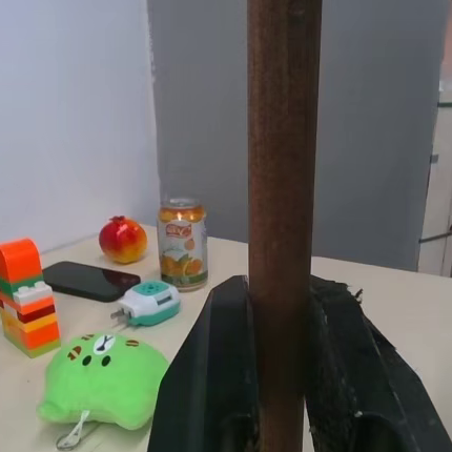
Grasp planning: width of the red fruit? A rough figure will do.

0.08 meters

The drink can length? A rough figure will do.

0.12 meters

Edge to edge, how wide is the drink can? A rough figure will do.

0.06 meters

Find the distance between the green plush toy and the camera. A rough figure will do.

0.31 meters

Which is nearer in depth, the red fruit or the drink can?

the drink can

